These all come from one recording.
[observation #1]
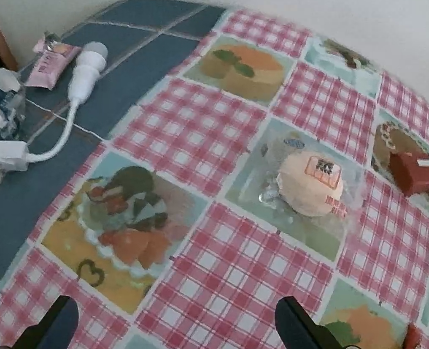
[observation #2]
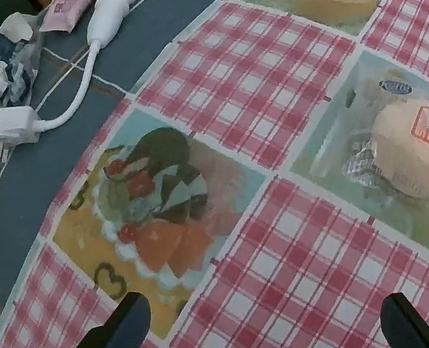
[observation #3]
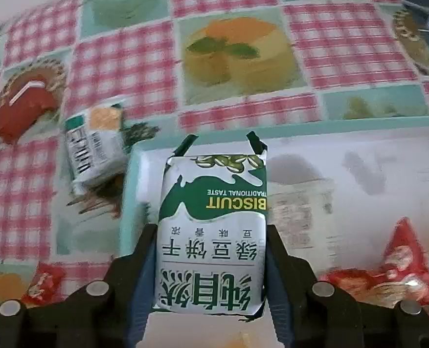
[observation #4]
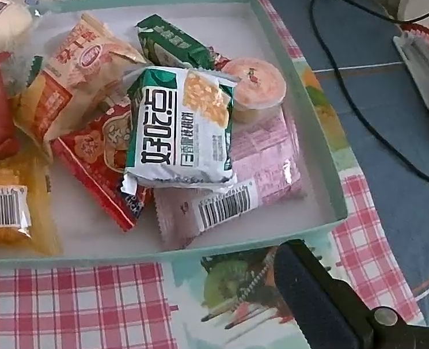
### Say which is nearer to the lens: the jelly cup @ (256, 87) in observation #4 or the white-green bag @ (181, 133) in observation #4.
the white-green bag

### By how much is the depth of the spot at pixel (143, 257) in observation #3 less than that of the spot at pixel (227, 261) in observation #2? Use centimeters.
7.0 centimeters

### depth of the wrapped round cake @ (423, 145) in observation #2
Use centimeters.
12.0 centimeters

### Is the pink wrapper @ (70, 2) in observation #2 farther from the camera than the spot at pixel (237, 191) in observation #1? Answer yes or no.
yes

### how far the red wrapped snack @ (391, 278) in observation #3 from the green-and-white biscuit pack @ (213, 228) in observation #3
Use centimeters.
12.0 centimeters

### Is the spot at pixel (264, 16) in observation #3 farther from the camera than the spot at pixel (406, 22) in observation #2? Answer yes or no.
yes

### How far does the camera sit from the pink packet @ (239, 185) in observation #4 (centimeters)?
20.9 centimeters

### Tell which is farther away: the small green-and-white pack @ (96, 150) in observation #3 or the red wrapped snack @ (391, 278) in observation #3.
the small green-and-white pack

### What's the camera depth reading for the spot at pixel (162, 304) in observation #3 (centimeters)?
10.0 centimeters

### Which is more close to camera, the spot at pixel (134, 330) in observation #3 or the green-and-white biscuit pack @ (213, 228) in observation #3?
the spot at pixel (134, 330) in observation #3

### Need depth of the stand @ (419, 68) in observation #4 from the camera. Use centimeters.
35.0 centimeters

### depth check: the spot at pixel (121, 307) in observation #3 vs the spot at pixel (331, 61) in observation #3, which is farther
the spot at pixel (331, 61) in observation #3

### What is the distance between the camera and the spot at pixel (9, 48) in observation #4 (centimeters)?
22.6 centimeters

